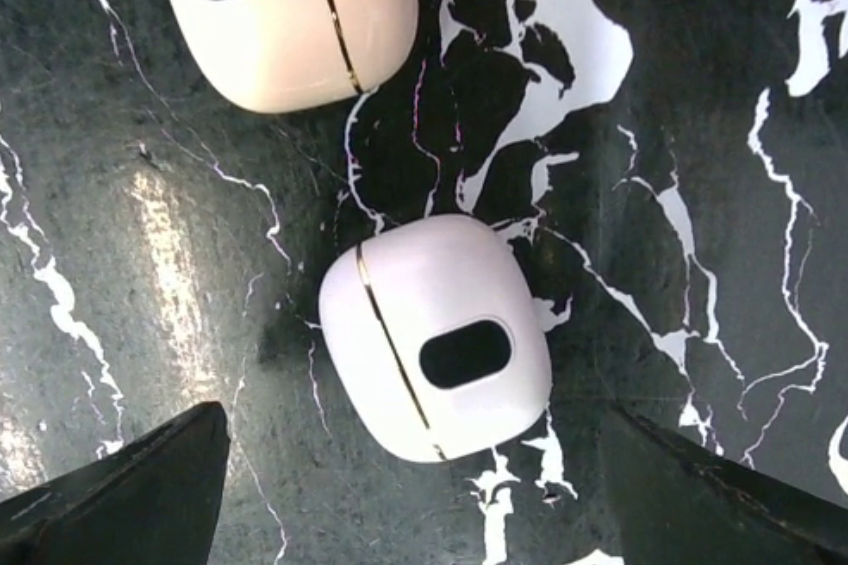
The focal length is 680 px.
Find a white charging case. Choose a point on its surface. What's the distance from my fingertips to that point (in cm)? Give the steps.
Where the fingertips would meet: pixel (407, 417), depth: about 14.9 cm
White charging case: pixel (430, 322), depth: about 13.8 cm
Forward = object depth - fingertip depth = 13.8 - 14.9 = -1.1 cm
Right of the fingertips: about 0.5 cm
Down from the fingertips: about -2.1 cm
Straight-line distance = sqrt(forward^2 + right^2 + down^2) = sqrt((-1.1)^2 + 0.5^2 + (-2.1)^2) = 2.4 cm
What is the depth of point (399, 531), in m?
0.18
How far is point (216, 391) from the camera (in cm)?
17.0
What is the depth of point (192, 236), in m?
0.16
